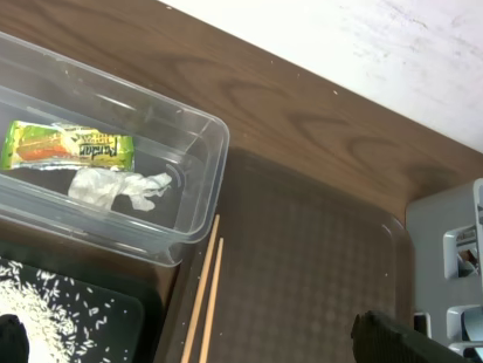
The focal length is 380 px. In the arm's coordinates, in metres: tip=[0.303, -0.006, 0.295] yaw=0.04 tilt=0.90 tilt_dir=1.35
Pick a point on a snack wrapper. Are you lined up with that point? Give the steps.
Snack wrapper: at (61, 145)
Going straight down, the gripper lands at: (86, 350)
Gap right in the picture ≈ -0.050 m
Gap up in the picture ≈ 0.204 m
Picture right, in the arm's axes = (cos(yaw), sin(yaw)) = (cos(0.04), sin(0.04)) = (0.999, 0.040)
Picture up, in the arm's axes = (-sin(yaw), cos(yaw)) = (-0.040, 0.999)
Move = gap right * picture right + gap up * picture up = -0.050 * (0.999, 0.040) + 0.204 * (-0.040, 0.999) = (-0.058, 0.202) m
New position = tip + move = (0.303, -0.006) + (-0.058, 0.202) = (0.245, 0.196) m
Distance to move = sqrt((-0.058)^2 + 0.202^2) = 0.210 m
Lined up (within 0.02 m)? 0.210 >= 0.02, so no
